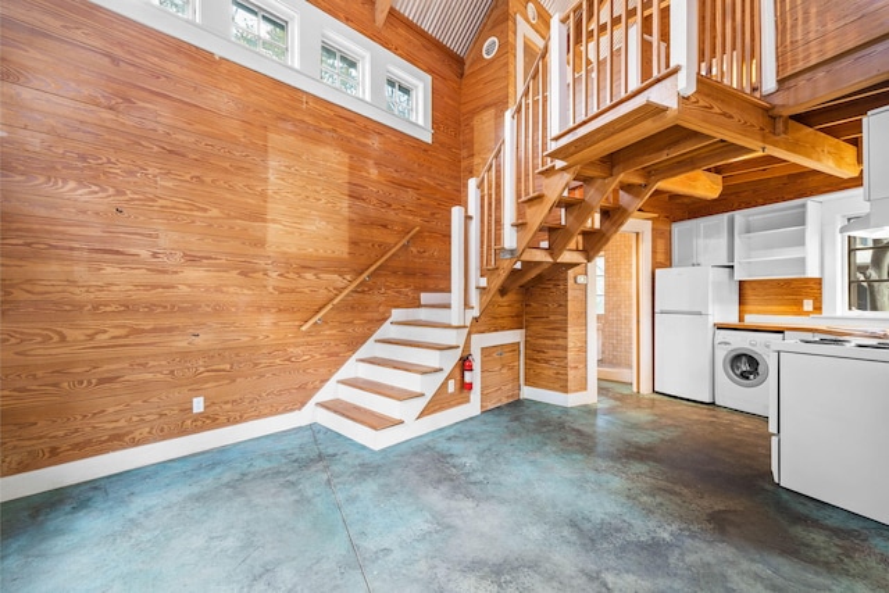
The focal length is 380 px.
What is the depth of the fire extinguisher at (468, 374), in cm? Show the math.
Endpoints: (468, 354), (468, 391)
Real size ≈ 35.4 cm
Size in pixels = 391 - 354 = 37 px
Depth = focal length × real size / size in pixels = 380 × 35.4 / 37 = 363.6 cm
